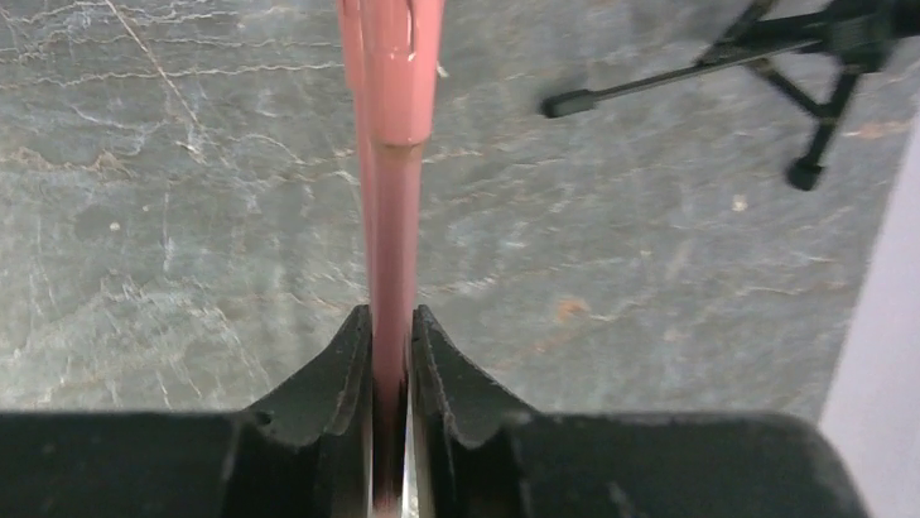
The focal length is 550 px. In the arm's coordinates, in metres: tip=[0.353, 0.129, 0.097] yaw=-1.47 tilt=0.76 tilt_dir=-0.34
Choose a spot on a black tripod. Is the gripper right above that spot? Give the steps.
Black tripod: pixel (875, 15)
Going straight down, the gripper lands at: (321, 256)
Error right in the picture ≈ 0.196 m
Error up in the picture ≈ 0.093 m
Picture right, in the arm's axes = (cos(yaw), sin(yaw)) = (cos(-1.47), sin(-1.47)) = (0.101, -0.995)
Picture up, in the arm's axes = (-sin(yaw), cos(yaw)) = (0.995, 0.101)
Move = error right × picture right + error up × picture up = 0.196 × (0.101, -0.995) + 0.093 × (0.995, 0.101) = (0.112, -0.186) m
Target = tip + move = (0.353, 0.129) + (0.112, -0.186) = (0.465, -0.057) m
Length of the move = √(0.112² + (-0.186)²) = 0.217 m
Lined up (within 0.02 m)? 0.217 ≥ 0.02, so no
